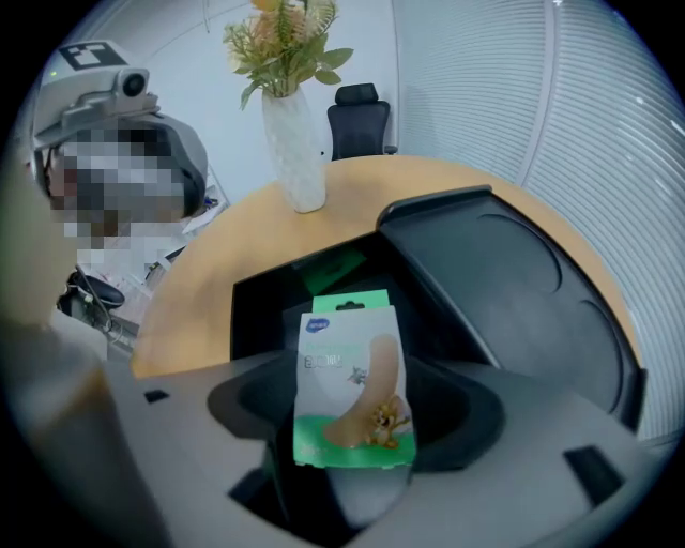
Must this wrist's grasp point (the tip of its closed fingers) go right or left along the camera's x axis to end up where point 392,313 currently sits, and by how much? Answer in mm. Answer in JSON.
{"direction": "right", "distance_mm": 39}

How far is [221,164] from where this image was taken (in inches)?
47.28

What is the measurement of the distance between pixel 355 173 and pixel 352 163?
0.10 metres

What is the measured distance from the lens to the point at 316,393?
0.277ft

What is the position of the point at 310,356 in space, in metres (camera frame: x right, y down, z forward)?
(-0.022, 0.055, 0.096)

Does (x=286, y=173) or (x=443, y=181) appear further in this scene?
(x=443, y=181)

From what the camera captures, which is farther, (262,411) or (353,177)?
(353,177)

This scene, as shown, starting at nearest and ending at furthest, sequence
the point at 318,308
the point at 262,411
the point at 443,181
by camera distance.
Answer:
1. the point at 262,411
2. the point at 318,308
3. the point at 443,181

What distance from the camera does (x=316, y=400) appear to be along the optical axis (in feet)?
0.27

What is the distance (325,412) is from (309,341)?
1.77 inches

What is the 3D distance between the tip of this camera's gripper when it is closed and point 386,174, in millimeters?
368

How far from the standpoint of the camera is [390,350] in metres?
0.09

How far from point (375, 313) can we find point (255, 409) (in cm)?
8.8

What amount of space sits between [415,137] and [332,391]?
1453mm

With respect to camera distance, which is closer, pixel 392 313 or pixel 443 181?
pixel 392 313

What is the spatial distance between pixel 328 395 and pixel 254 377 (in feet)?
0.15

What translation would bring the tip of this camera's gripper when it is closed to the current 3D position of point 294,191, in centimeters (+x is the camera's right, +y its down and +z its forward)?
(-6.4, -16.8, 10.4)

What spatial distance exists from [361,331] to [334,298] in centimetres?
3.0

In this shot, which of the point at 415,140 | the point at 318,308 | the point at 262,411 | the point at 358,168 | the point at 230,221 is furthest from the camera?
the point at 415,140

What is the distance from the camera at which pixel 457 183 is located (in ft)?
0.99

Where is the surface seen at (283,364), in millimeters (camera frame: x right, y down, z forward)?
(-34, 52, 81)

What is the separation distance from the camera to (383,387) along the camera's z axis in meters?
0.08

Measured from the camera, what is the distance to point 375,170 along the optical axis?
0.35 metres

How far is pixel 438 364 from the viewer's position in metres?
0.07

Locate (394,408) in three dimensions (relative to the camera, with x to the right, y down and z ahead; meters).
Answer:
(0.029, 0.079, 0.076)

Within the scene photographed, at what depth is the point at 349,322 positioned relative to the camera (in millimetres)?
104

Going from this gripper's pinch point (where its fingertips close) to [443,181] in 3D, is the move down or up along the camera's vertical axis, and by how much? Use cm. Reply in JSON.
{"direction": "up", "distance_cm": 25.7}
